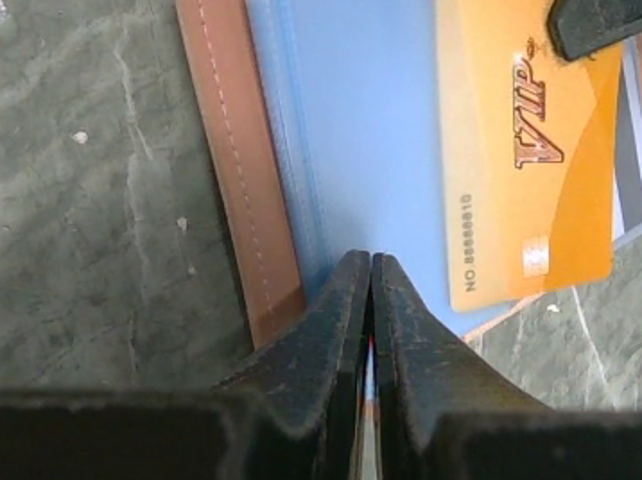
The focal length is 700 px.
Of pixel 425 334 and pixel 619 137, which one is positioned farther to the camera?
pixel 619 137

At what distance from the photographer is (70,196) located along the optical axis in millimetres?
125

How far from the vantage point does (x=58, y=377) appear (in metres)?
0.128

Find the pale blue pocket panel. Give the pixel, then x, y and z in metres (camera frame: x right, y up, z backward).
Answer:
(343,88), at (0.005, 0.031, -0.142)

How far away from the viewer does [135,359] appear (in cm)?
13.6

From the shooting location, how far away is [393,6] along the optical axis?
0.149m

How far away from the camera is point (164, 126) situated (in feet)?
0.437

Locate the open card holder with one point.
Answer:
[228,160]

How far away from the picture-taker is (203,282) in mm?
142

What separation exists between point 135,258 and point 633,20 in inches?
5.10

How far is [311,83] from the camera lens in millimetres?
137

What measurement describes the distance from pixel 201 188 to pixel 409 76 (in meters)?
0.052

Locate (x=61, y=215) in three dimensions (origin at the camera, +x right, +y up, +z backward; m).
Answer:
(-0.045, 0.004, -0.125)

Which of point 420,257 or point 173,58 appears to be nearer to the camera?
point 173,58

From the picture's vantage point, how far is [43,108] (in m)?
0.121

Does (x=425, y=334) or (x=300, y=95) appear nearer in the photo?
(x=425, y=334)

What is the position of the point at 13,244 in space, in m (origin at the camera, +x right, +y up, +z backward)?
(-0.051, -0.001, -0.121)

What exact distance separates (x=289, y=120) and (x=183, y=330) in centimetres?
4.6
